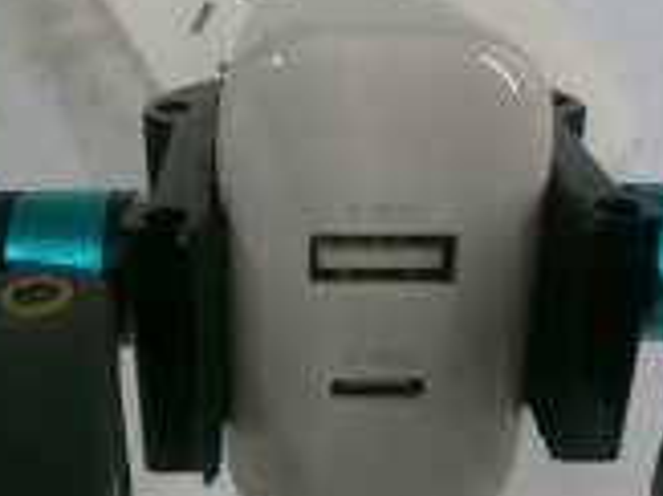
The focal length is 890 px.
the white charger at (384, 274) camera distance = 9.3 cm
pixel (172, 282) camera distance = 8.2 cm
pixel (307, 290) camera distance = 9.4 cm
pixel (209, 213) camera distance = 8.9 cm
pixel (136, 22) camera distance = 19.3 cm
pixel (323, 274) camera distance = 9.3 cm
